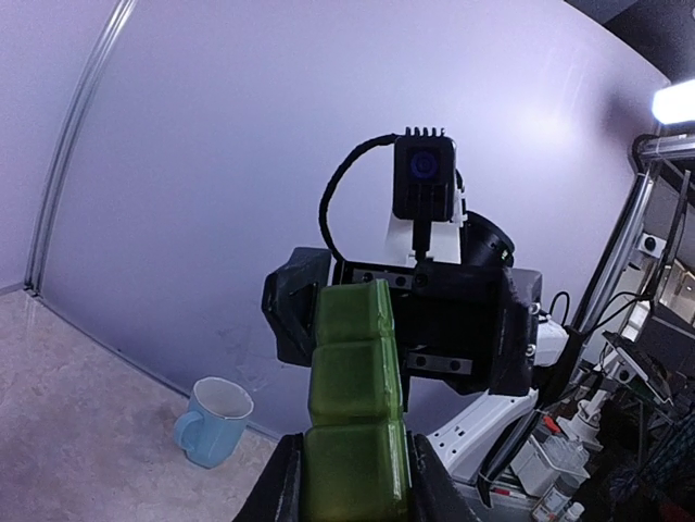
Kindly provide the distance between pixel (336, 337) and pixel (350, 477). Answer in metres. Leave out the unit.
0.041
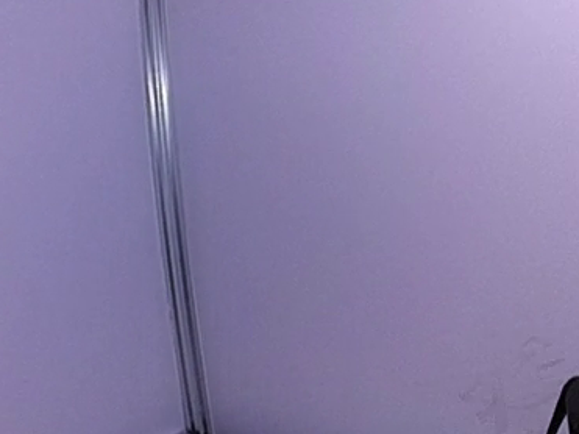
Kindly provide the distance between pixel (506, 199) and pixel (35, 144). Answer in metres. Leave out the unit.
0.580
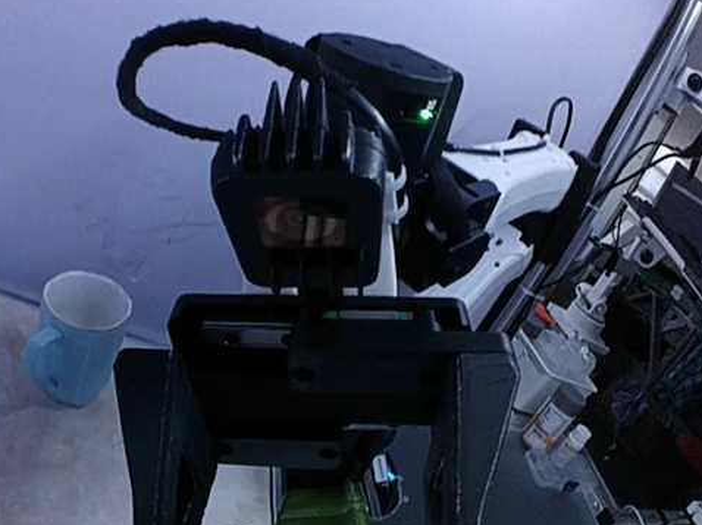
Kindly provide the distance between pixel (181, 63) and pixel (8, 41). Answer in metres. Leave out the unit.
0.207
